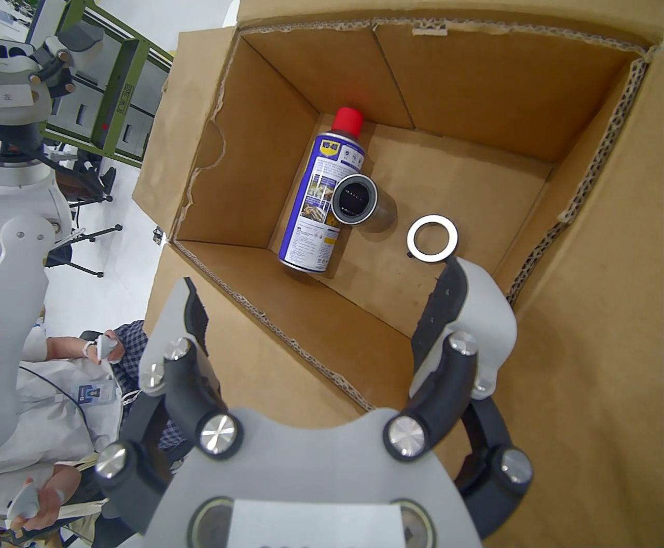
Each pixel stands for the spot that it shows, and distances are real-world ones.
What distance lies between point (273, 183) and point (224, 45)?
15.8 centimetres

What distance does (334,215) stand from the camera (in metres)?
0.286

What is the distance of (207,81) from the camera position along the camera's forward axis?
0.247 meters

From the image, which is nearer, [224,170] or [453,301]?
[453,301]

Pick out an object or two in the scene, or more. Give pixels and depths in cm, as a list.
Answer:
- spray can [319,171]: 27.3 cm
- dark cylinder [354,200]: 26.0 cm

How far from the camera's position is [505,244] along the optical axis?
0.237m

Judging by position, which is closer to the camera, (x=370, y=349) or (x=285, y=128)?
(x=370, y=349)

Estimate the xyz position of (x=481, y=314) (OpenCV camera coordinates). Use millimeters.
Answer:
(50, 16, 76)

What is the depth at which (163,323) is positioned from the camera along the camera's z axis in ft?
0.294

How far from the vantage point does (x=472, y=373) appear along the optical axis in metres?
0.068

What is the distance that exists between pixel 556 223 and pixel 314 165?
226mm

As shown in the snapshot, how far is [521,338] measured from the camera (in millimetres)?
111

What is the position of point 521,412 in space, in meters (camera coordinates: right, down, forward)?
(0.095, 0.072, 0.111)

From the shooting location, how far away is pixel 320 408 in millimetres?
164

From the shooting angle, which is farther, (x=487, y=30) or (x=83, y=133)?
(x=83, y=133)

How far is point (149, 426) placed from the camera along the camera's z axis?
0.228 ft

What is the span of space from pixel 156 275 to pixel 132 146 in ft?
5.386

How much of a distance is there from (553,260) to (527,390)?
2.45 inches
